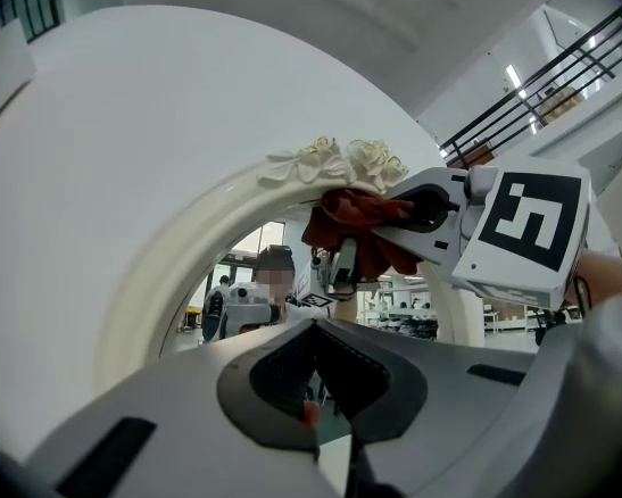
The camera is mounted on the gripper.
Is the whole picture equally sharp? No, the lower right edge is blurry, and a small patch near the middle is pixelated.
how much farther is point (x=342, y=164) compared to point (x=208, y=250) 6.2 centimetres
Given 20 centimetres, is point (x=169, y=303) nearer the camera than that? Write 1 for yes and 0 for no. 1
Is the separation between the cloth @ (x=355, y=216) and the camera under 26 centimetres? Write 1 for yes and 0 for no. 1
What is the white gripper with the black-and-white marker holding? A reddish-brown cloth
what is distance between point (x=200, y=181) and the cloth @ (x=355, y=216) 14.8 centimetres
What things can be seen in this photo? A mirror with a pale frame and carved white flowers, grippers, a reddish-brown cloth, a person's reflection, and a black railing.
